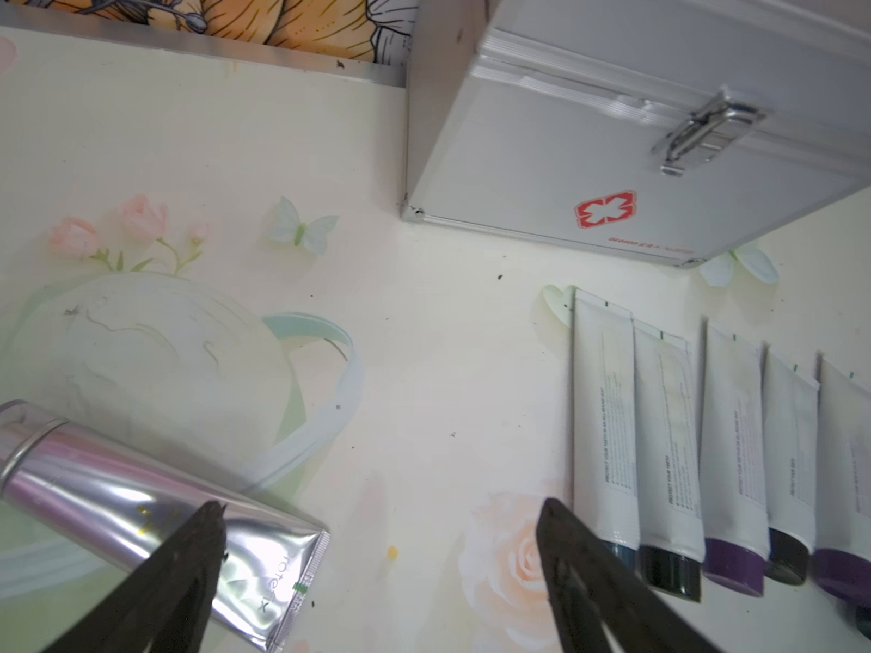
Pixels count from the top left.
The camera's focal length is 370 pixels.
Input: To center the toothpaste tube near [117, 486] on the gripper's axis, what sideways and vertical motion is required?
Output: Move 12.0 centimetres to the left and 4.8 centimetres down.
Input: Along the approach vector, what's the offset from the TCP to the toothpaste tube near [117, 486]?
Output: Approximately 5.1 centimetres.
